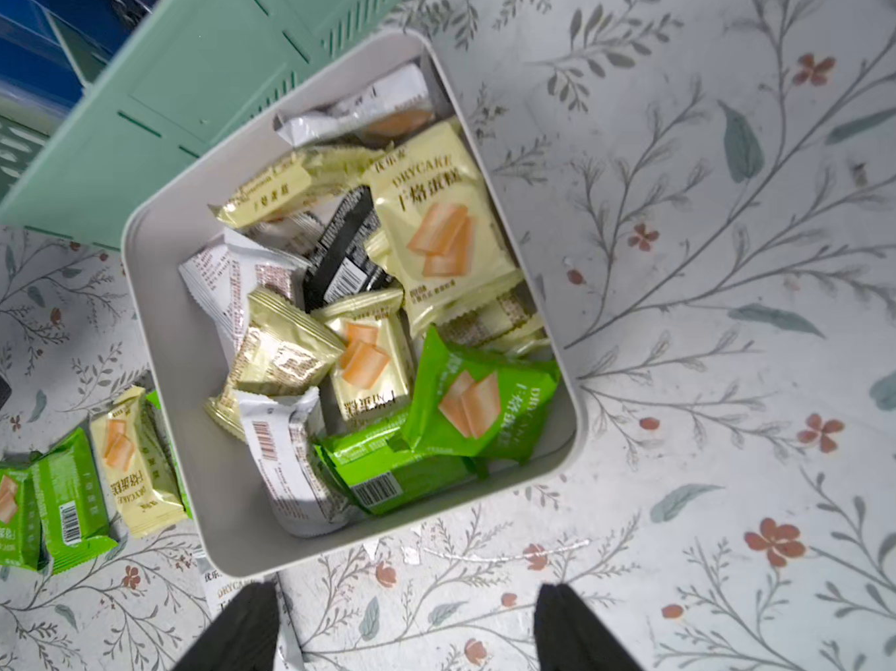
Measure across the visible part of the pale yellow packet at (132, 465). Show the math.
Real span ≈ 8.1 cm
Edge pixels: (112, 406), (156, 531)
Span in the image = √((156 - 112)² + (531 - 406)²) = 133 px
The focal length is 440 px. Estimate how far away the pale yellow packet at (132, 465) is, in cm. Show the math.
Depth = focal length · real span / span in the image = 440 · 8.1 / 133 = 26.8 cm
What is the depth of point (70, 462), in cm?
30.8
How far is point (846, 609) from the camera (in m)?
0.18
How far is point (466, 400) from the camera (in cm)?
18.0
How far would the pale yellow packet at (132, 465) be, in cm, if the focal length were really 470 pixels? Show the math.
Depth = focal length · real span / span in the image = 470 · 8.1 / 133 = 28.6 cm
